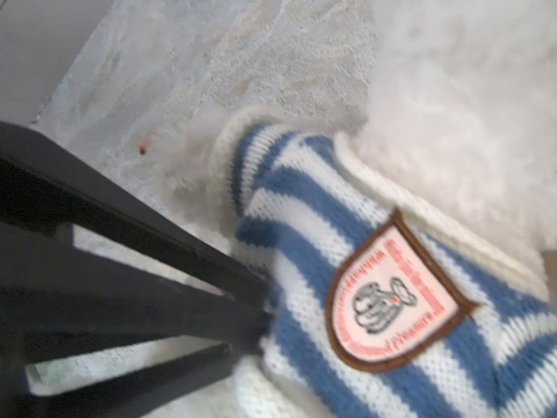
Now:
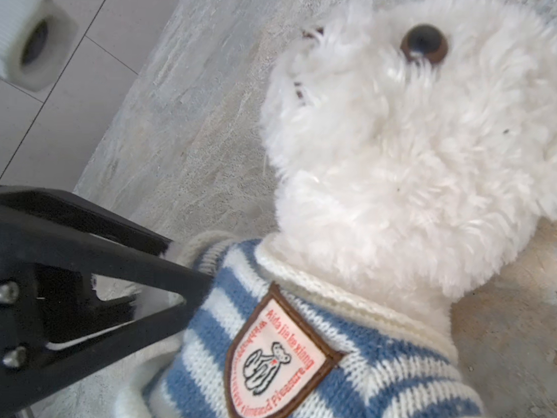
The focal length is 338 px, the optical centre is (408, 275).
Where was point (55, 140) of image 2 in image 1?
[37, 18]
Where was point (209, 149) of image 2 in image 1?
[240, 54]
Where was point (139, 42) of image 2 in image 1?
out of view
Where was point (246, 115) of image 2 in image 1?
[289, 20]
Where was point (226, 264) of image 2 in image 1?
moved
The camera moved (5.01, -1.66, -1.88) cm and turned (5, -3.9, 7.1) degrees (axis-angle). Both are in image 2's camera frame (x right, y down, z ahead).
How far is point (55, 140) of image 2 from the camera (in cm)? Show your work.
Match in image 1: (37, 18)
Lens distortion: small, but non-square pixels can throw off triangulation
Depth ≈ 44.9 cm
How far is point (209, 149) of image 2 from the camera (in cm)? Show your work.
Match in image 1: (240, 54)
Lens distortion: small, but non-square pixels can throw off triangulation
Depth ≈ 31.5 cm
